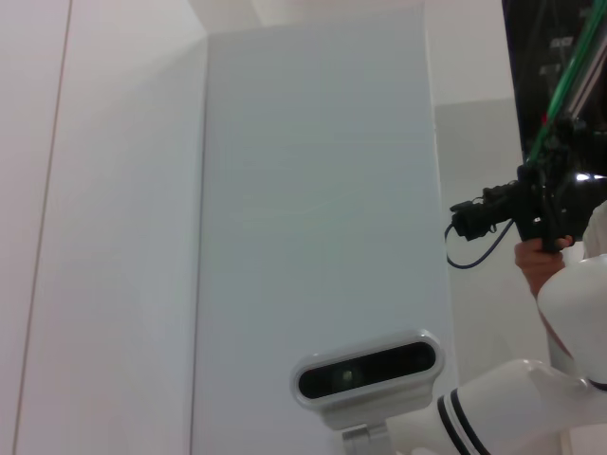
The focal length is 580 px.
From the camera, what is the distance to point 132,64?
2.525 feet

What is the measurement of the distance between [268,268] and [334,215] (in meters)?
0.134

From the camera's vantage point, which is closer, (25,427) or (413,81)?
(25,427)

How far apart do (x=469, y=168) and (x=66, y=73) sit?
169.4cm

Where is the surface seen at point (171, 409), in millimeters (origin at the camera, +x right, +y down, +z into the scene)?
(-171, 244, 793)

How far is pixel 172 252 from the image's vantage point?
32.99 inches

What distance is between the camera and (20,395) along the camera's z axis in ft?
1.642

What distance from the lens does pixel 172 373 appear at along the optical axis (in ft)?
2.645

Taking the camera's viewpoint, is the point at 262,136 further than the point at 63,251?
Yes

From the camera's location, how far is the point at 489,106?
7.013 feet

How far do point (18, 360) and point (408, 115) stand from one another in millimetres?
688

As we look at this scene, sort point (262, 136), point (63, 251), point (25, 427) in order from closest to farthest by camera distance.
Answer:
point (25, 427) < point (63, 251) < point (262, 136)

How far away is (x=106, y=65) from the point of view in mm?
702

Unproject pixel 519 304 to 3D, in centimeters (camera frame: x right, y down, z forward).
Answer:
(72.5, 24.3, 189.8)

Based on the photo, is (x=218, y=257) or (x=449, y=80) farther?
(x=449, y=80)

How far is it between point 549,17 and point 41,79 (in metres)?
5.499

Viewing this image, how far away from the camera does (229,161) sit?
982 millimetres

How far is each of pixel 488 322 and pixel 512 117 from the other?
0.760 meters

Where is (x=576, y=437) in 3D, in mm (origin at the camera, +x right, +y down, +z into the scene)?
(911, 677, 1901)

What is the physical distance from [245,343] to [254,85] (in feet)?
1.486

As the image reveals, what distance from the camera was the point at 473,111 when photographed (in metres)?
2.143

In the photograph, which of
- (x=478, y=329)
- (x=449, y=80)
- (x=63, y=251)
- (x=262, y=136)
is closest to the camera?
(x=63, y=251)

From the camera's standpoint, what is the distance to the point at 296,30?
1047 mm
